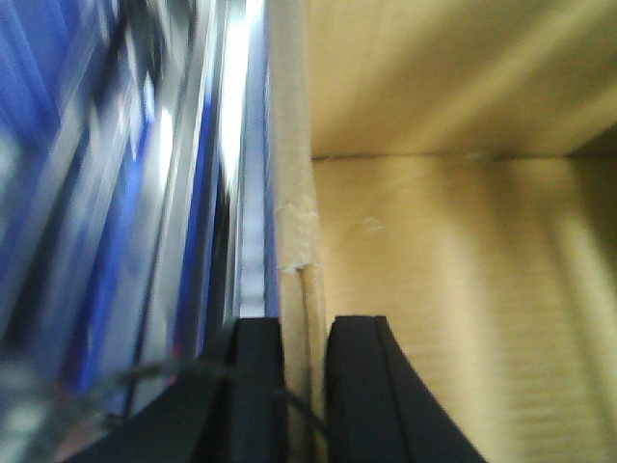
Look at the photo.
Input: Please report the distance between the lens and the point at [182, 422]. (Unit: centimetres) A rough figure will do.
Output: 7
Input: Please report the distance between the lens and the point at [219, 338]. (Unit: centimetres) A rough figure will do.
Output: 10
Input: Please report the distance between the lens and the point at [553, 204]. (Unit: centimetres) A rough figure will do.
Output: 35
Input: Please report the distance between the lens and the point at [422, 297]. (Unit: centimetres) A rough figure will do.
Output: 30
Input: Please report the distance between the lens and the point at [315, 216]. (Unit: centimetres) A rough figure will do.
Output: 11
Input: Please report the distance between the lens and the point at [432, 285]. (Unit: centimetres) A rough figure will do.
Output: 30
